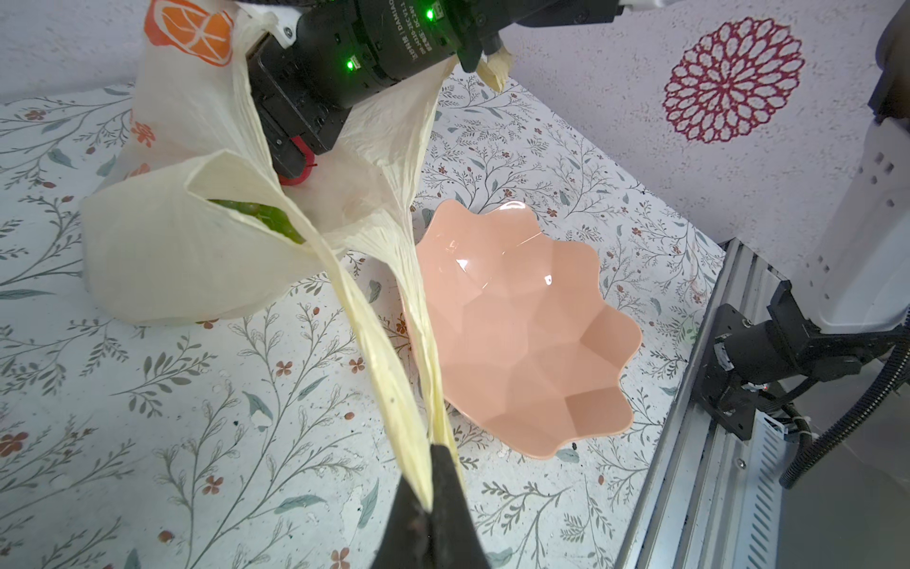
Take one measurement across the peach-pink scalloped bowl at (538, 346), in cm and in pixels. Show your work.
Physical span: about 24.0 cm
Opposite edges: (511, 202), (559, 448)
Span in pixels = sqrt((559 - 511)^2 + (448 - 202)^2) = 251 px
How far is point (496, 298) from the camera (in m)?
0.367
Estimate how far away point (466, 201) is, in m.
0.442
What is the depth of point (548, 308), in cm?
37.3
